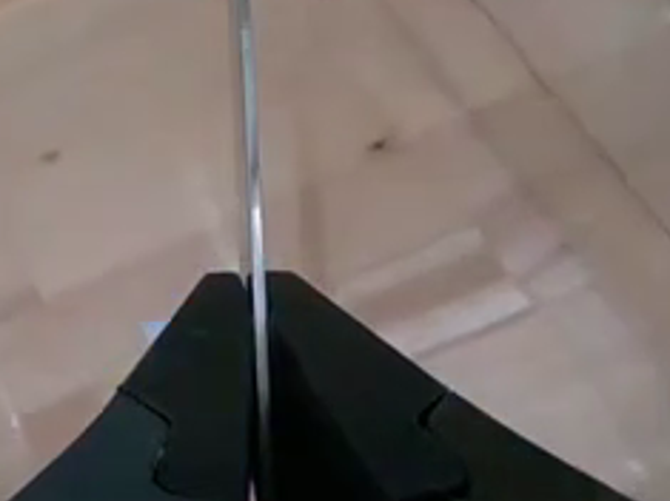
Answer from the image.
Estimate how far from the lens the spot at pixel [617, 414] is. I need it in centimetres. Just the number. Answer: 20.6
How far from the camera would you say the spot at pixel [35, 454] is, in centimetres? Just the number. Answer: 20.5
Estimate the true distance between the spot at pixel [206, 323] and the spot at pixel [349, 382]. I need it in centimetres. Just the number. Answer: 1.7
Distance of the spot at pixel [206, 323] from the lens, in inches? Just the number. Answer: 3.5
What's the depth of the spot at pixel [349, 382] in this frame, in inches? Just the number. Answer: 3.1
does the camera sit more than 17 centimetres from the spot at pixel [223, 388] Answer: no
